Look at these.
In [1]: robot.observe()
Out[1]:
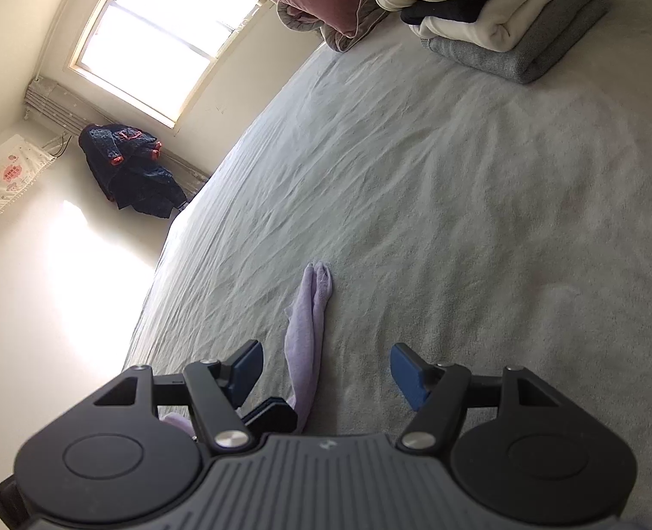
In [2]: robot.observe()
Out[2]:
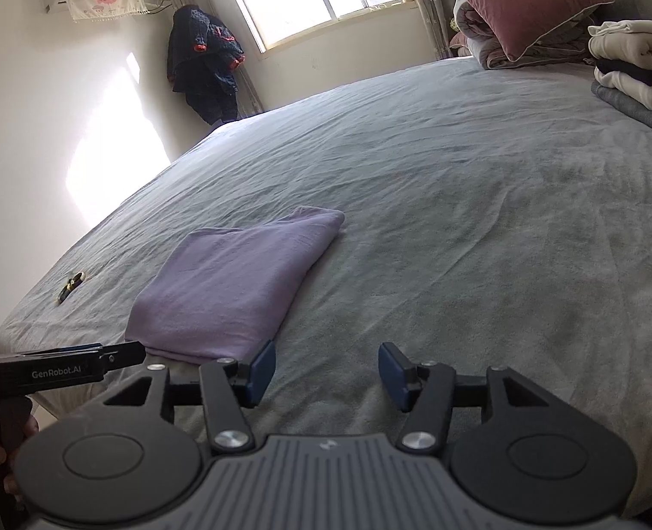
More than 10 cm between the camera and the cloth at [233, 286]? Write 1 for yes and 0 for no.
1
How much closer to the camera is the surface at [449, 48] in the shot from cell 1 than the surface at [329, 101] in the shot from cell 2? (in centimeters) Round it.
83 cm
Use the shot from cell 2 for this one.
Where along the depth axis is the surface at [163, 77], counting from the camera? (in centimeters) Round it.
209 cm
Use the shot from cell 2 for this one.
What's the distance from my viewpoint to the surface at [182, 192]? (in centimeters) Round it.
74 cm
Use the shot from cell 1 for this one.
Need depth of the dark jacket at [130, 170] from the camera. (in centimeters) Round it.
220 cm
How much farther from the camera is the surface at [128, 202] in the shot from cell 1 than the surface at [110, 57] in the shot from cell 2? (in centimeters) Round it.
71 cm
